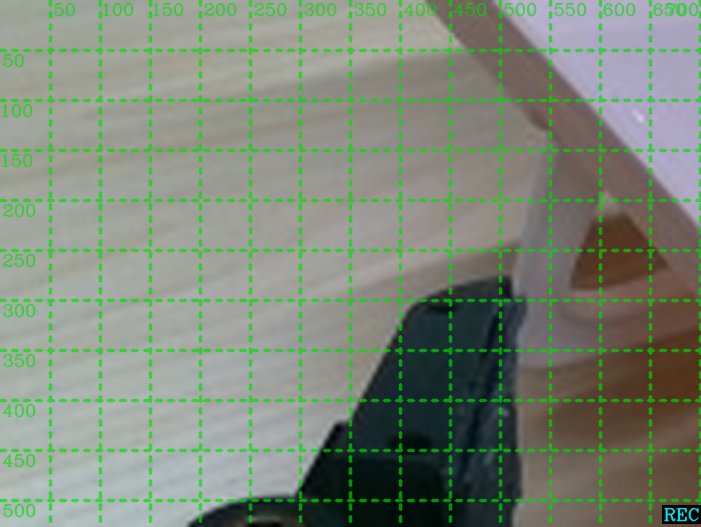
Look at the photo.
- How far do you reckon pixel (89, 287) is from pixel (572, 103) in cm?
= 15.0
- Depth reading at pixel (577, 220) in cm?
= 22.5
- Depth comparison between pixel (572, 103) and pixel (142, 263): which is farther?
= pixel (142, 263)
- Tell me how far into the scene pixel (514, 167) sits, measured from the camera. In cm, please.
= 34.1
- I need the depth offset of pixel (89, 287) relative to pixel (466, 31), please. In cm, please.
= 6.3
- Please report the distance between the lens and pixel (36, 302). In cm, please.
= 29.2
